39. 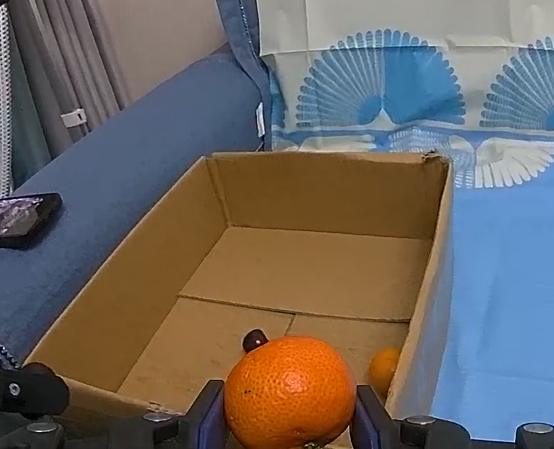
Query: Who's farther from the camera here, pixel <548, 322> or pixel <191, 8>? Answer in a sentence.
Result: Pixel <191, 8> is farther.
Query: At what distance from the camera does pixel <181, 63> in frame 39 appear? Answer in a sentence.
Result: Its depth is about 1168mm.
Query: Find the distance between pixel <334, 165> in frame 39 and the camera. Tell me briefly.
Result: Estimated at 557mm.
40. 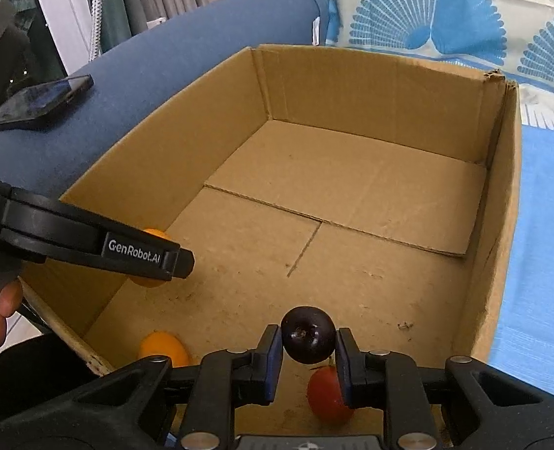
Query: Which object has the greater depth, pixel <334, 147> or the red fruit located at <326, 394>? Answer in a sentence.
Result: Pixel <334, 147> is farther.
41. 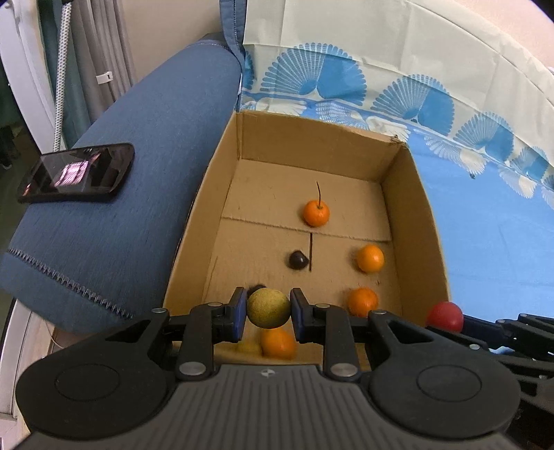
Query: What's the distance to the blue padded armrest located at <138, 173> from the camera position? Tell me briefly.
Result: Somewhere near 255mm.
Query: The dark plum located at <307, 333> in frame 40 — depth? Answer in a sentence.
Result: It's 130mm away.
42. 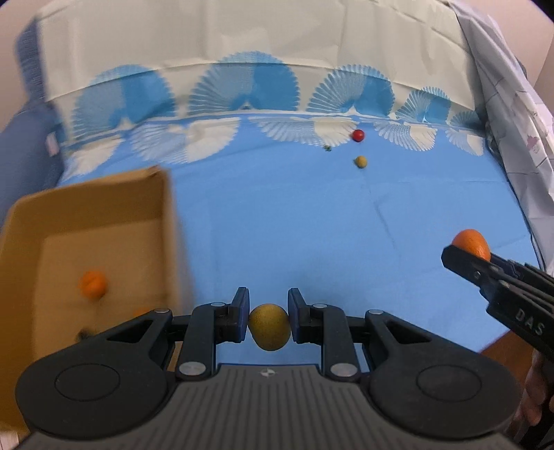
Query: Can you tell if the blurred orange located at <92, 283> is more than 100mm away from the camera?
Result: Yep
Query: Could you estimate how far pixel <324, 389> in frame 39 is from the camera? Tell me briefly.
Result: 120mm or so.
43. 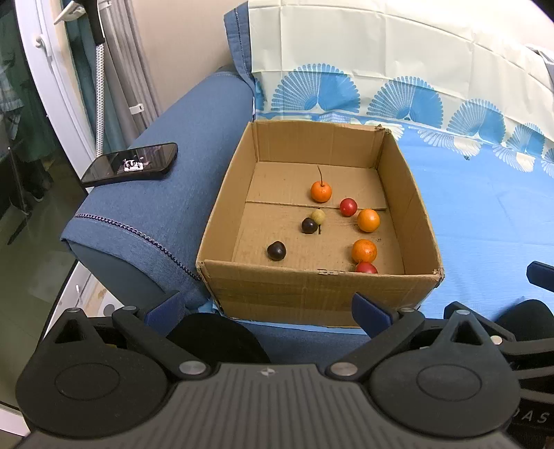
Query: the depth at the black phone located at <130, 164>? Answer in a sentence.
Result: Its depth is about 335mm.
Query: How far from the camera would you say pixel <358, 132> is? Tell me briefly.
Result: 461mm.
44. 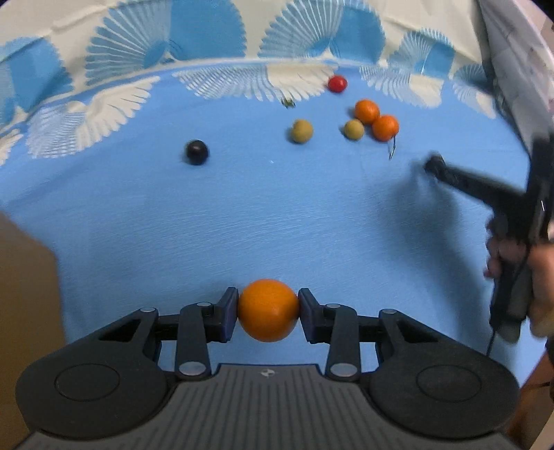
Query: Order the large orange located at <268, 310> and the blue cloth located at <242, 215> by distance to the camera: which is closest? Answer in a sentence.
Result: That would be the large orange.
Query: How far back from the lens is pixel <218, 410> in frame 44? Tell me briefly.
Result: 45mm or so.
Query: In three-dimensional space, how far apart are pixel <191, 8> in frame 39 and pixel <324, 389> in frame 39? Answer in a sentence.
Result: My estimate is 1100mm.
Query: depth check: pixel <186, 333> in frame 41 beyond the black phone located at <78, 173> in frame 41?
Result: Nope
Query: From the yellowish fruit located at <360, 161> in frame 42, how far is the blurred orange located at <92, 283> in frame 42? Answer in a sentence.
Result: That's roughly 542mm.
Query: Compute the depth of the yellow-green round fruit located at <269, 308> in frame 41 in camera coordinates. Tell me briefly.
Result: About 127mm from the camera.
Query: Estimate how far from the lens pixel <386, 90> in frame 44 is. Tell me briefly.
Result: 386mm.
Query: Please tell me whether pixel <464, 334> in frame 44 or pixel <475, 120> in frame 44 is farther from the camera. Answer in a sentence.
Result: That would be pixel <475, 120> in frame 44.
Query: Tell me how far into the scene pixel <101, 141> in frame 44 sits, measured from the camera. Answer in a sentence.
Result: It's 268mm away.
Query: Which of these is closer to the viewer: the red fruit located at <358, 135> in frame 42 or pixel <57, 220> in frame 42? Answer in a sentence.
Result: Pixel <57, 220> in frame 42 is the nearer one.
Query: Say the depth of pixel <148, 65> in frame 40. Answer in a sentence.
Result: The camera is 368mm from pixel <148, 65> in frame 40.
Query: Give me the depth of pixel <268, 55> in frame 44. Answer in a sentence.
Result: That's 379mm.
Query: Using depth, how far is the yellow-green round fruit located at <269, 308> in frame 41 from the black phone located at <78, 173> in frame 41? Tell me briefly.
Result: approx 245mm
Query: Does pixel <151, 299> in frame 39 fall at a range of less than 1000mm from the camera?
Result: Yep
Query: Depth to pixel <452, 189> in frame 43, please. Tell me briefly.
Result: Close to 502mm.
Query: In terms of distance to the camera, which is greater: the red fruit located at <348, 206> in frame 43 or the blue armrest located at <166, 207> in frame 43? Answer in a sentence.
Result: The red fruit sits farther back.
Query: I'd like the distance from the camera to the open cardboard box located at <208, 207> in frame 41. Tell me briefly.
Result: About 303mm from the camera.
